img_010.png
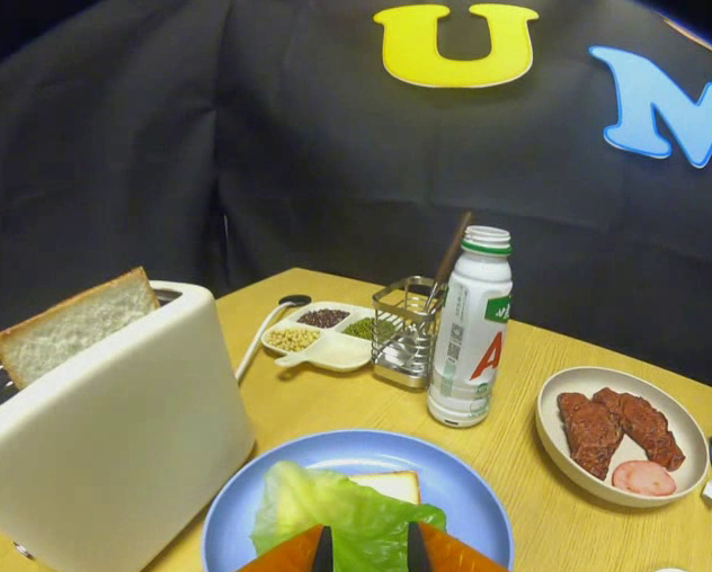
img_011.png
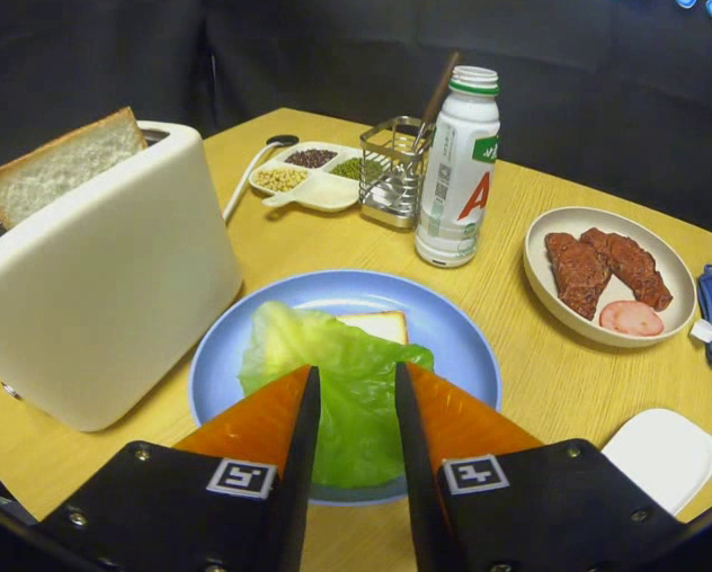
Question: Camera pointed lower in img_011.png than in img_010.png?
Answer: yes

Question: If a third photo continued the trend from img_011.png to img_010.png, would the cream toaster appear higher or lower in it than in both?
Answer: lower

